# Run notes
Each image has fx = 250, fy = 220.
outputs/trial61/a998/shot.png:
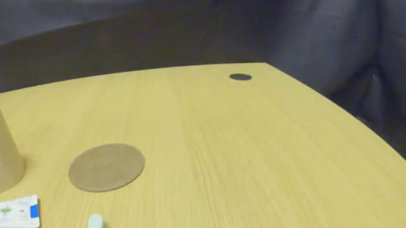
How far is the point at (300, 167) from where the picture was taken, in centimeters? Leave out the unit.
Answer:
25.8
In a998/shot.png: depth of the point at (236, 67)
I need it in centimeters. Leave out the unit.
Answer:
65.3
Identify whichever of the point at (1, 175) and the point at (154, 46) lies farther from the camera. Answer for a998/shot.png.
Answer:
point at (154, 46)
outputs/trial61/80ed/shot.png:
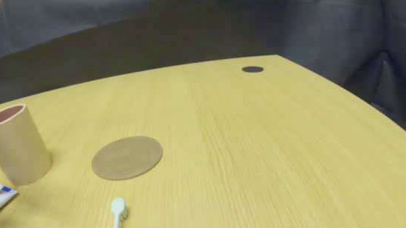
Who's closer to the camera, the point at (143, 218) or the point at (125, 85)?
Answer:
point at (143, 218)
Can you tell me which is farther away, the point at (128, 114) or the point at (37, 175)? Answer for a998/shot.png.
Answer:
point at (128, 114)
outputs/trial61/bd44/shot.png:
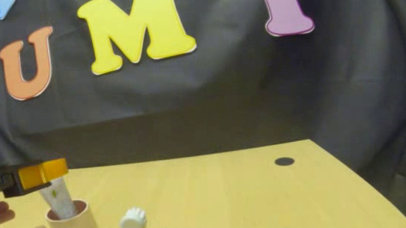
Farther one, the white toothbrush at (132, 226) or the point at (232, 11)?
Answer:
point at (232, 11)
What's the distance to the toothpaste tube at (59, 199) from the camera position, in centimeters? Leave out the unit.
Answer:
26.9
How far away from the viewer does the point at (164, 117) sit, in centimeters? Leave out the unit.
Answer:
71.0
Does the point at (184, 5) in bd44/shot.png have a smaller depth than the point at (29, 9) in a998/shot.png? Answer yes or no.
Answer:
no
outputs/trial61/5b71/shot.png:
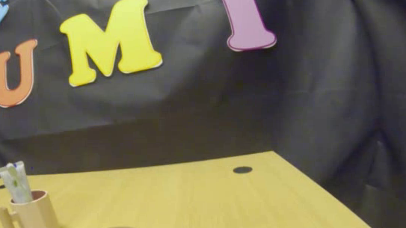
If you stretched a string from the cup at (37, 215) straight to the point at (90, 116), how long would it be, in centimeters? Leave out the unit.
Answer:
50.1
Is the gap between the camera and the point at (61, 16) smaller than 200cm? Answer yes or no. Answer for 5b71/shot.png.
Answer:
yes
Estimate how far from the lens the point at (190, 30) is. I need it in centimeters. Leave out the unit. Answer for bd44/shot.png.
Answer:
67.2
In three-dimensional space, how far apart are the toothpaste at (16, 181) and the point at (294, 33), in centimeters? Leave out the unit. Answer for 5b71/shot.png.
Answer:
83.4
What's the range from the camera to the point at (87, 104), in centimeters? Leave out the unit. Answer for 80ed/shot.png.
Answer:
47.3
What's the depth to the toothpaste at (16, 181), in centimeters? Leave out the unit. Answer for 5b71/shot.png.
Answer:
28.3
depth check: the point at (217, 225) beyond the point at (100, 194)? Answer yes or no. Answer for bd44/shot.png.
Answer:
no
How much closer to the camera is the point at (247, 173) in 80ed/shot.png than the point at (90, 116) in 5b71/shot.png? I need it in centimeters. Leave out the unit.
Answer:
49.5
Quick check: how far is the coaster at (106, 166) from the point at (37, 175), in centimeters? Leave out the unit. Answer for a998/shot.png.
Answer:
8.9
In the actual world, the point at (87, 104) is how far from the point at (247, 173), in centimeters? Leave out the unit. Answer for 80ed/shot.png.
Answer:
38.7
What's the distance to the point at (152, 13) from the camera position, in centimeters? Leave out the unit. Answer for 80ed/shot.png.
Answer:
59.1
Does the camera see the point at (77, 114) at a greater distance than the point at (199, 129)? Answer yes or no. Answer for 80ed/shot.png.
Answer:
yes
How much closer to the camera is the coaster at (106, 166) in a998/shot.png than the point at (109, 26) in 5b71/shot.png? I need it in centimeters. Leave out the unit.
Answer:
49.9
